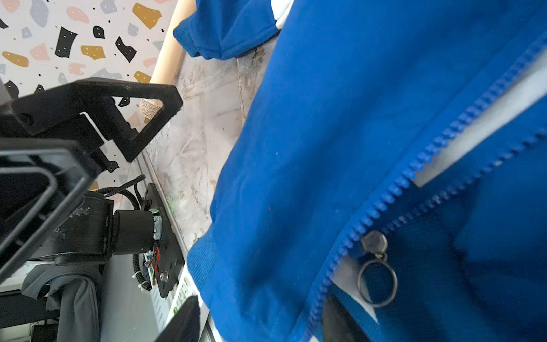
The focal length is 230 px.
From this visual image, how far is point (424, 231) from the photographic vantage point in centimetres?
10.7

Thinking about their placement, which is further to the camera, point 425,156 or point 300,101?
point 300,101

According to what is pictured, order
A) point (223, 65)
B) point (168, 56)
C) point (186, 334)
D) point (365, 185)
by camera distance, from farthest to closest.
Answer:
point (168, 56) > point (223, 65) > point (365, 185) > point (186, 334)

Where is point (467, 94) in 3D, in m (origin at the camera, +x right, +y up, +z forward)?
(0.066, 0.024, 0.083)

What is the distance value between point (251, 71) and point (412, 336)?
242 mm

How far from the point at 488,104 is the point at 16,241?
18.4 centimetres

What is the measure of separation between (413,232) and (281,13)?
0.18 metres

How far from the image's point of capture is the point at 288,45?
116 millimetres

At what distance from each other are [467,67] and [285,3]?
152 millimetres

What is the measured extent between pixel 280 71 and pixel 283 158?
0.140 feet

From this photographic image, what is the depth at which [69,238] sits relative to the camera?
0.26 meters

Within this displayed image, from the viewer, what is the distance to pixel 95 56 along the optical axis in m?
0.47

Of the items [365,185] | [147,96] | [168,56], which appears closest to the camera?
[365,185]

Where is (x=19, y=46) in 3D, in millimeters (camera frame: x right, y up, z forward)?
(-474, 218, 406)

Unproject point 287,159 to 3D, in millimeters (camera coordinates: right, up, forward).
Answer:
(6, 5, 109)

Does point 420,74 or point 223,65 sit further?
point 223,65

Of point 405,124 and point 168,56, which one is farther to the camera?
point 168,56

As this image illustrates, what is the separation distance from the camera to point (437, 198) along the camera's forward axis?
102 mm

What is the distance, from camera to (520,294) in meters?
0.08

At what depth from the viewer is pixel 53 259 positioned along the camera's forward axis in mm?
263

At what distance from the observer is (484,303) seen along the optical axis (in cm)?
8.8

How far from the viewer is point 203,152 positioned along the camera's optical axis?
305 mm

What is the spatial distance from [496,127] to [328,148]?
0.06m
